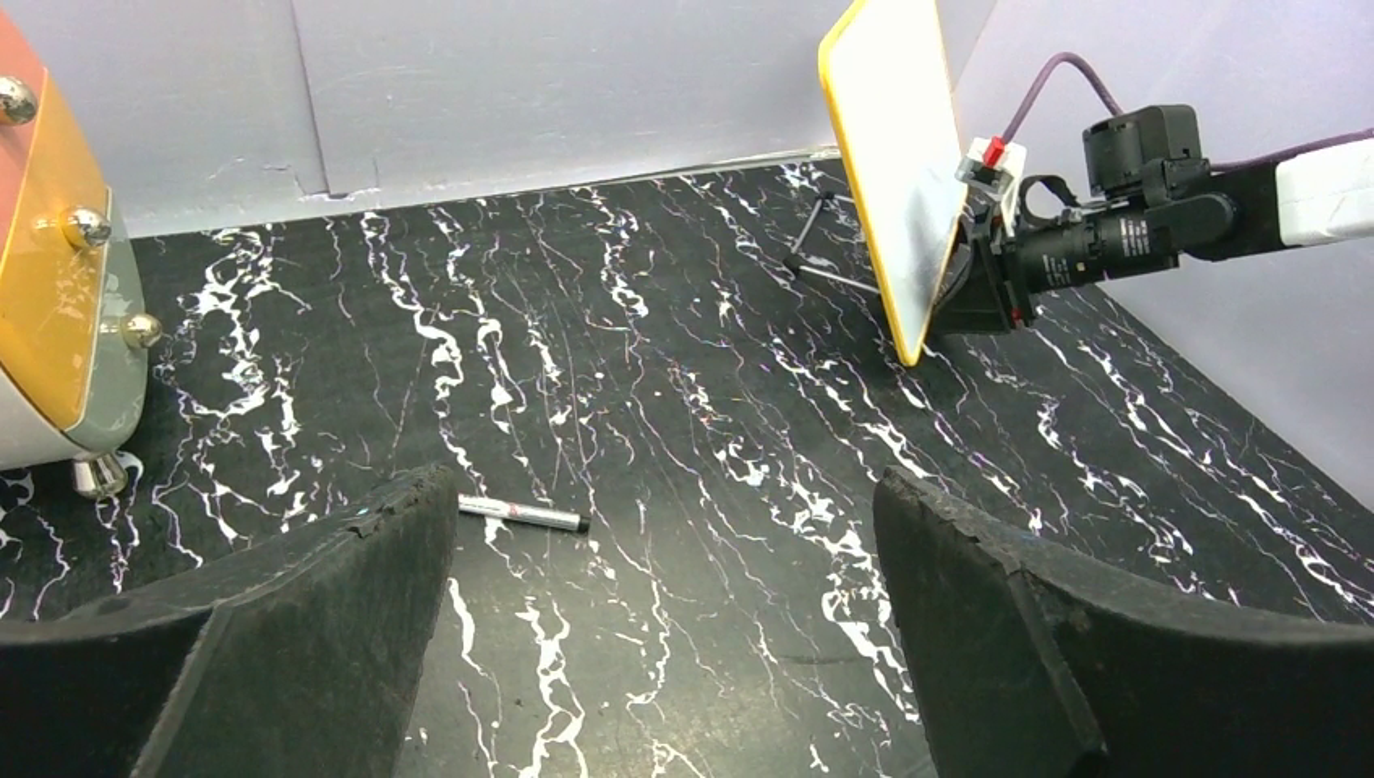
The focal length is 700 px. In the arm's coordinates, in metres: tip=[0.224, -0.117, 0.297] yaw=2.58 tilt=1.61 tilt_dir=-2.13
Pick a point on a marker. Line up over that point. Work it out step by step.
Marker: pixel (522, 516)
Going straight down, the gripper lands: below the image
Offset right in the image ~ -0.042 m
Offset up in the image ~ 0.163 m
Image right, in the arm's axes = (cos(yaw), sin(yaw)) = (cos(2.58), sin(2.58)) = (-0.846, 0.533)
Image up, in the arm's axes = (-sin(yaw), cos(yaw)) = (-0.533, -0.846)
Move = offset right * image right + offset up * image up = -0.042 * (-0.846, 0.533) + 0.163 * (-0.533, -0.846) = (-0.051, -0.160) m
New position = tip + move = (0.224, -0.117) + (-0.051, -0.160) = (0.173, -0.277) m
Length of the move = sqrt((-0.051)**2 + (-0.160)**2) = 0.168 m
Lined up to begin with (within 0.02 m)? 0.168 >= 0.02, so no
